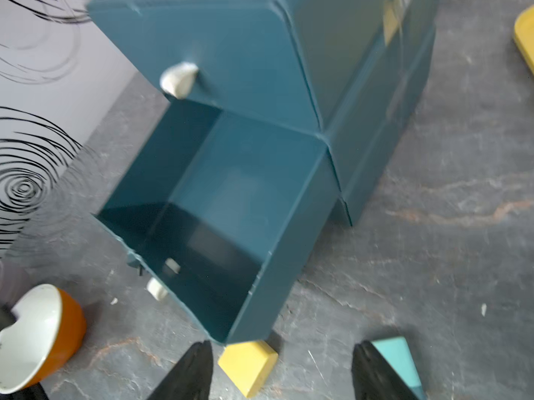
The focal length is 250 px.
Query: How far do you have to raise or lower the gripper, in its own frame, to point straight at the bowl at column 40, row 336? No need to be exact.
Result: Down by 22 centimetres.
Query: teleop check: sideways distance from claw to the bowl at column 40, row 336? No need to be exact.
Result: Left by 34 centimetres.
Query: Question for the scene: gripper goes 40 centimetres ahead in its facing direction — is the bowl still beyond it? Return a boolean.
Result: False
